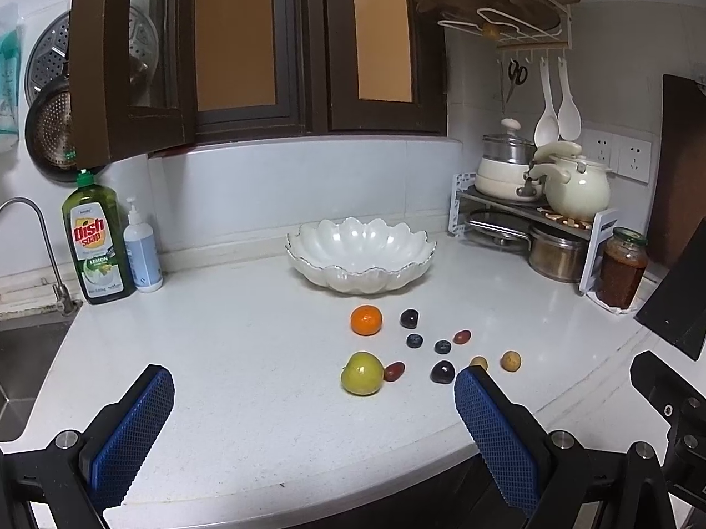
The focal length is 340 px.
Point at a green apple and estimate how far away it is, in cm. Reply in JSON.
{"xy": [362, 375], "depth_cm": 35.0}
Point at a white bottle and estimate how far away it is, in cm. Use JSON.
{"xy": [140, 245], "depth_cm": 57.3}
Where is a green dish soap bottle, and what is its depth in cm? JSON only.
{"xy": [91, 217], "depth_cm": 51.0}
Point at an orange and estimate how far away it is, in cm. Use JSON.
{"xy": [366, 320], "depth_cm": 46.4}
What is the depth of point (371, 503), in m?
0.264
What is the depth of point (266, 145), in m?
0.674
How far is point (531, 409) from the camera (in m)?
0.310
